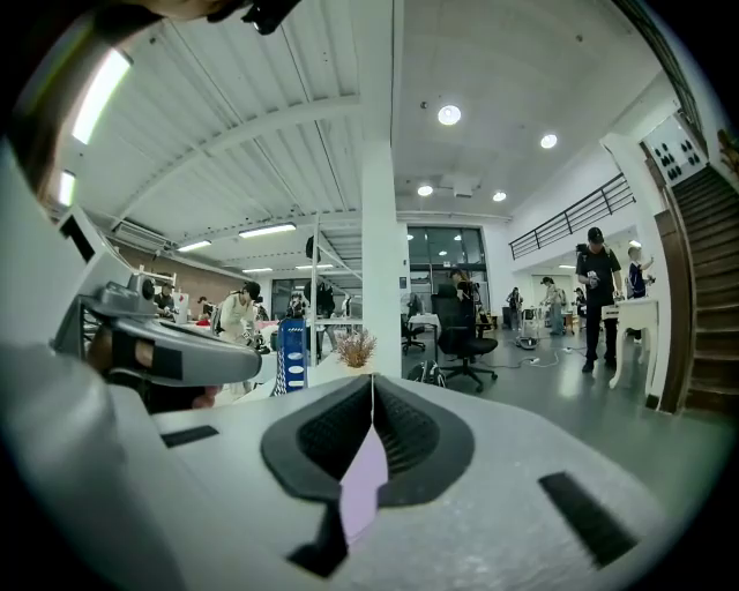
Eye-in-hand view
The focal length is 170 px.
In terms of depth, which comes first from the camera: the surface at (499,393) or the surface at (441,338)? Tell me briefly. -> The surface at (499,393), by the look of it.
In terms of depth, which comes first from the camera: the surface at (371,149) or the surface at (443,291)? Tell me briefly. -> The surface at (371,149), by the look of it.
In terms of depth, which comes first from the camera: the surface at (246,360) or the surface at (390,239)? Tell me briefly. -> The surface at (246,360), by the look of it.
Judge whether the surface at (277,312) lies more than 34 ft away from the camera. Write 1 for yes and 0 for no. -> 0
